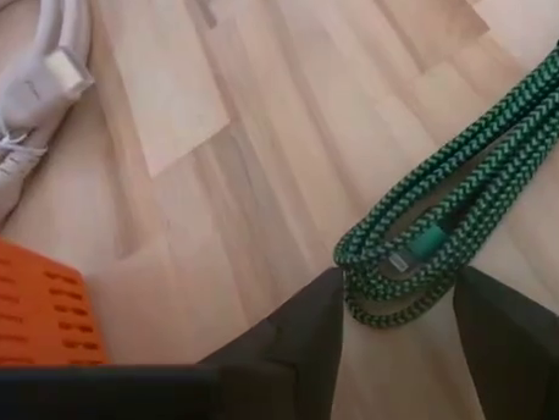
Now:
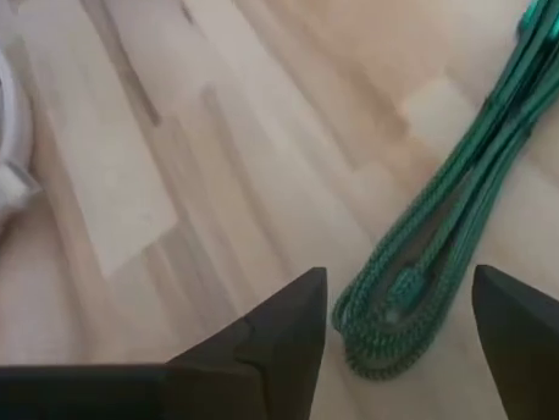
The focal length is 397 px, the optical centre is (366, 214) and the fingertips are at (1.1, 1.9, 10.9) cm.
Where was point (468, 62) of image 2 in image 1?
out of view
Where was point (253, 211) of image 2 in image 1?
[308, 114]
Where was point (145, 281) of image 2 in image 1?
[192, 181]
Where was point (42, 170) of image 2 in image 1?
[96, 70]
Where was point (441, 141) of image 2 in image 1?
[523, 42]
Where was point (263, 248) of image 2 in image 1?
[316, 151]
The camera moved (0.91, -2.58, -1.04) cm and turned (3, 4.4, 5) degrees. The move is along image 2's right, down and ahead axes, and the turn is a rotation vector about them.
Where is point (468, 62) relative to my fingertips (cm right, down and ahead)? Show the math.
In image 1: out of view, so can't triangulate
Estimated depth ≈ 14.9 cm
Right of the camera = (x − centre x) × depth ÷ focal length = (468 − 366) × 14.9 ÷ 397 = 3.8 cm
Down from the camera = (y − centre y) × depth ÷ focal length = (62 − 214) × 14.9 ÷ 397 = -5.7 cm
From the fingertips = (right, down, depth) − fingertips = (3.8, -5.7, 14.9) − (1.1, 1.9, 10.9) = (2.7, -7.6, 4.0) cm
Is that point where the fingertips would close? no
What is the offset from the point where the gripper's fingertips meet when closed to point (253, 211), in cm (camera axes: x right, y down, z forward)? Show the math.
In image 1: (308, 114)
Lens distortion: small
Corrected for the turn = (308, 114) rotated by (-3, -4.4, -5) degrees = (270, 141)
Disparity in y = 141 − 211 = -70 px
Pixels from centre = 141 − 214 = -73 px
Depth = (focal length × move down − pixels from centre × move ahead) ÷ disparity = (397 × (-2.58) − (-73) × (-1.04)) ÷ (-70) = (-1024.26 − 75.92) ÷ (-70) = -1100.18 ÷ (-70) = 15.7 cm
Right of the camera = (x − centre x) × depth ÷ focal length = (253 − 366) × 15.7 ÷ 397 = -4.5 cm
Down from the camera = (y − centre y) × depth ÷ focal length = (211 − 214) × 15.7 ÷ 397 = -0.1 cm
From the fingertips = (right, down, depth) − fingertips = (-4.5, -0.1, 15.7) − (1.1, 1.9, 10.9) = (-5.6, -2.0, 4.8) cm
Is that point where the fingertips would close? no
